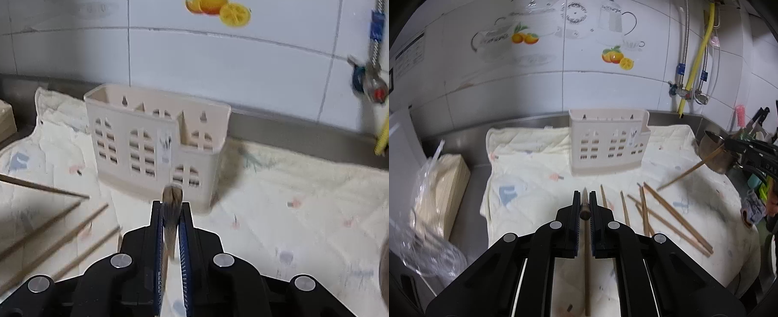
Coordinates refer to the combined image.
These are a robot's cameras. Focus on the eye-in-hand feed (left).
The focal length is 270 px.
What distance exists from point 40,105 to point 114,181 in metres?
0.257

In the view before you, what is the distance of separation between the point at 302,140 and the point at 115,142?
0.282 m

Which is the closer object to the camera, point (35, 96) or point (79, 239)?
point (79, 239)

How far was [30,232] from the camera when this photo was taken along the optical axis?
30.4cm

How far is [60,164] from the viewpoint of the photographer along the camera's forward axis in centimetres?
42.7

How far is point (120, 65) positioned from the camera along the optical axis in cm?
44.2

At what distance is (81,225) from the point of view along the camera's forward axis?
329mm

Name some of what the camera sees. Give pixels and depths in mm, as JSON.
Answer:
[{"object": "holder", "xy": [154, 143], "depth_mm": 324}]

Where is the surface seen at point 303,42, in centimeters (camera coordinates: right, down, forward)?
(16.3, -16.5, 33.7)

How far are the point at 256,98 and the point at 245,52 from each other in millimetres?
75

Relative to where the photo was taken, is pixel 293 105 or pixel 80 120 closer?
pixel 293 105

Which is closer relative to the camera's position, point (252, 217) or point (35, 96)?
point (252, 217)

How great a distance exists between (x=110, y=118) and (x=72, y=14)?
10.17 inches

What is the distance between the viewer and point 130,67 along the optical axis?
438mm

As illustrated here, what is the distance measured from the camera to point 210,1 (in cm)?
34.2

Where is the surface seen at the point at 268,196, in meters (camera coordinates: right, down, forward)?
(0.119, 0.060, 0.408)

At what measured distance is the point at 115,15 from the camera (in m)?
0.389

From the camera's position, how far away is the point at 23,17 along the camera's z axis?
428 mm
